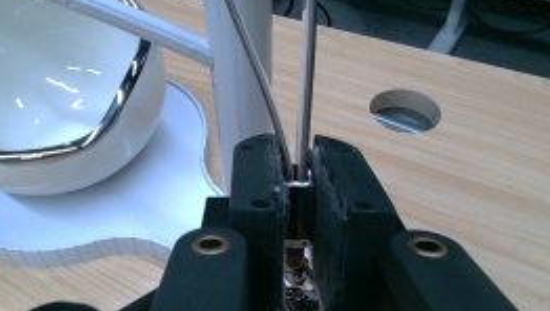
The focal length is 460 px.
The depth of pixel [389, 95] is 0.35 m.
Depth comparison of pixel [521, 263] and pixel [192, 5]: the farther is pixel [192, 5].
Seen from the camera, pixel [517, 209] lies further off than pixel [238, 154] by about 0.17 m.
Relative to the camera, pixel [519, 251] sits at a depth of 0.25 m.
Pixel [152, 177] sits 0.27 m from the camera.
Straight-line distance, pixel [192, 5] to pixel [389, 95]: 0.22 m.
